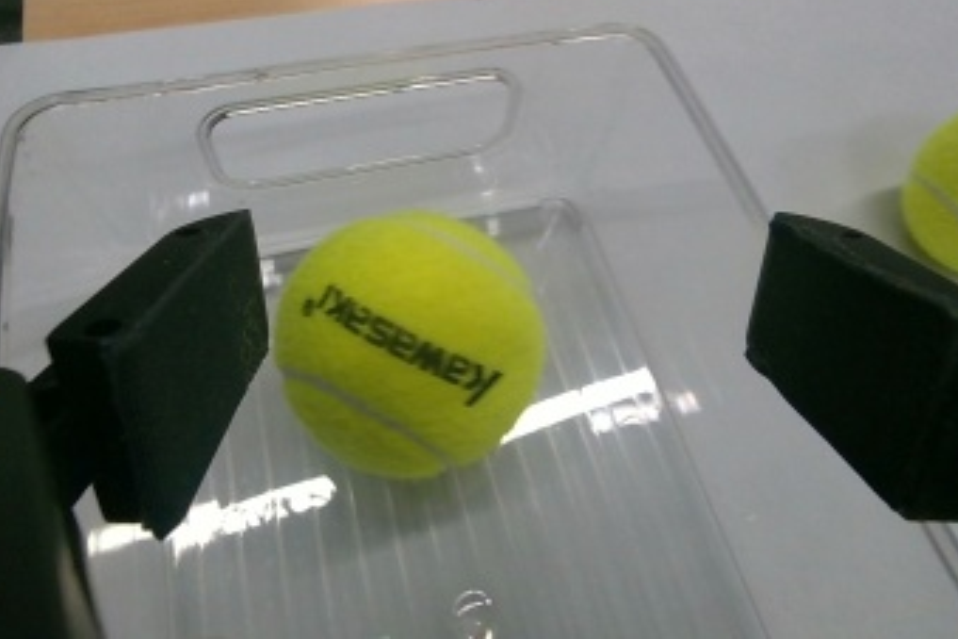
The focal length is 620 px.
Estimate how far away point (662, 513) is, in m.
0.180
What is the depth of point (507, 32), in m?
0.273
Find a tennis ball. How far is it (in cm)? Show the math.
Location: (408, 335)
Edges: (367, 218), (449, 465)
Size in the image = √((449 - 367)² + (465 - 218)²) = 260 px
Physical size ≈ 6.1 cm
Distance = focal length · physical size / size in the image = 620 · 6.1 / 260 = 14.5 cm
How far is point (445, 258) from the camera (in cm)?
13.8
